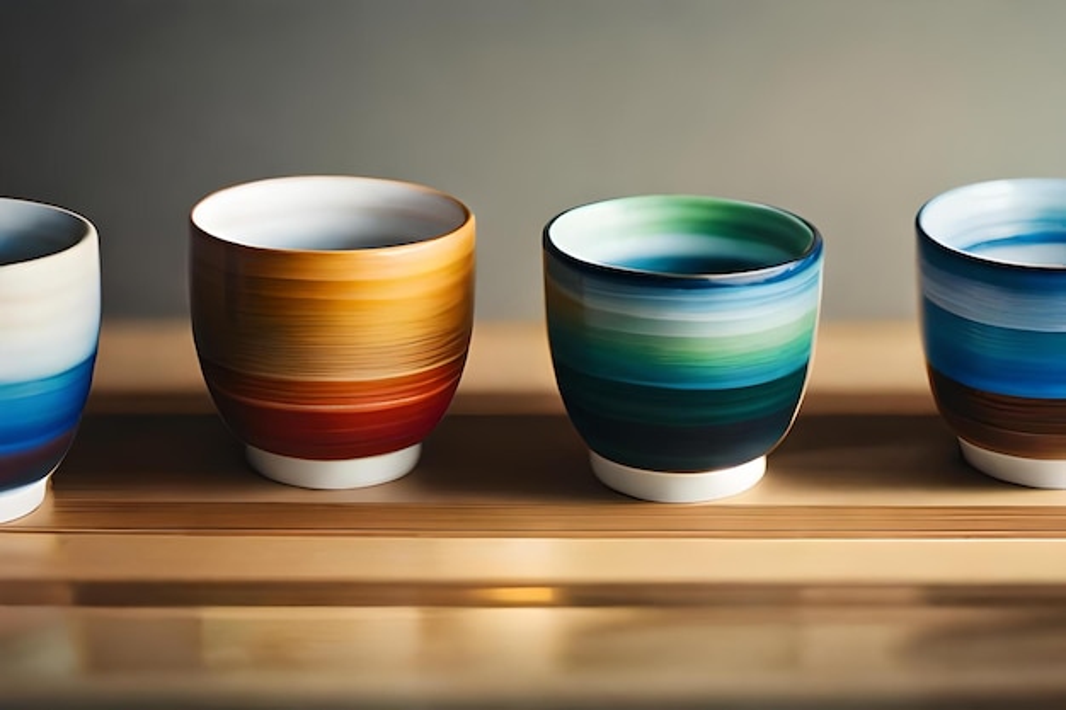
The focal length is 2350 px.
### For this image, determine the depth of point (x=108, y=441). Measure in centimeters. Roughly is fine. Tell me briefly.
It's about 73 cm away.

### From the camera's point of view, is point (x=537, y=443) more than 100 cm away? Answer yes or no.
no

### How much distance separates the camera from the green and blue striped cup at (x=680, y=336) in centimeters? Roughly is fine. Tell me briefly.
It's roughly 65 cm from the lens.

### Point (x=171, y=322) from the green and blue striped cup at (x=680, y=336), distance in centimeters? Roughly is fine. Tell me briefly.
About 22 cm, straight-line.

